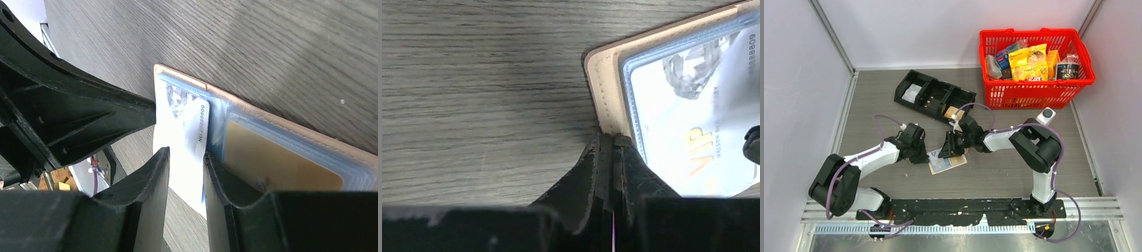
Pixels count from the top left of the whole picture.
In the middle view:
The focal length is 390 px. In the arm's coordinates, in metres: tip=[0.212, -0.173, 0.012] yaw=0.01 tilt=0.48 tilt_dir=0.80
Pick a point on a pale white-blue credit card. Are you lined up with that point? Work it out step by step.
Pale white-blue credit card: pixel (698, 122)
Where the gripper would land: (609, 136)
Offset right in the image ≈ 0.035 m
Offset up in the image ≈ 0.003 m
Image right, in the arm's axes = (cos(yaw), sin(yaw)) = (cos(0.01), sin(0.01)) = (1.000, 0.010)
Image up, in the arm's axes = (-sin(yaw), cos(yaw)) = (-0.010, 1.000)
Move = offset right × image right + offset up × image up = 0.035 × (1.000, 0.010) + 0.003 × (-0.010, 1.000) = (0.035, 0.003) m
Goal = tip + move = (0.212, -0.173) + (0.035, 0.003) = (0.247, -0.170) m
Distance to move = √(0.035² + 0.003²) = 0.035 m
Lined up (within 0.02 m)? 0.035 ≥ 0.02, so no
